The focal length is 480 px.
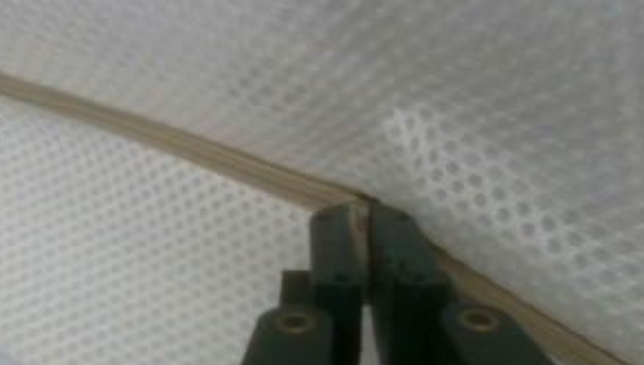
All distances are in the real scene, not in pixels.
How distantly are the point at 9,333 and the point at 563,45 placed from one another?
0.169 metres

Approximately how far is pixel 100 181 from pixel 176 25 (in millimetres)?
46

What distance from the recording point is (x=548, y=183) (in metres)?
0.102

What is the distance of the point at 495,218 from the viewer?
10.6 centimetres

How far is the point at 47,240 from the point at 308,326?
4.17 inches

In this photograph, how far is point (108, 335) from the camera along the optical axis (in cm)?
12.9

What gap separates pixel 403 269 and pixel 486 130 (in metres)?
0.045

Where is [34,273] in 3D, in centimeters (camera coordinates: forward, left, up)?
(14.0, 8.6, -2.7)

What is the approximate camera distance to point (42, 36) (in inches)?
4.96

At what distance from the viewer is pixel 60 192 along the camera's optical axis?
132 mm

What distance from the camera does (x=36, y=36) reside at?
127 mm

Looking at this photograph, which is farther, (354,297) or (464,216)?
(464,216)

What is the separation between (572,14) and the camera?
95 millimetres

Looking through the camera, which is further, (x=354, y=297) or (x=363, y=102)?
(x=363, y=102)

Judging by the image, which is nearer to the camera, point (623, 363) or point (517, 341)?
point (517, 341)

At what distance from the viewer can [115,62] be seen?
11.7 centimetres

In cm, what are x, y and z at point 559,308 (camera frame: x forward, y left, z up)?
(9.5, -4.7, -2.5)

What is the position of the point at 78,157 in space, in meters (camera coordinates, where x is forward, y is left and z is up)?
(0.131, 0.067, 0.007)

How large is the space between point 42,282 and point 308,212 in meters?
0.092

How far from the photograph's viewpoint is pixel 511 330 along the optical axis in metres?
0.062

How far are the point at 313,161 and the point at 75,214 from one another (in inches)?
2.82
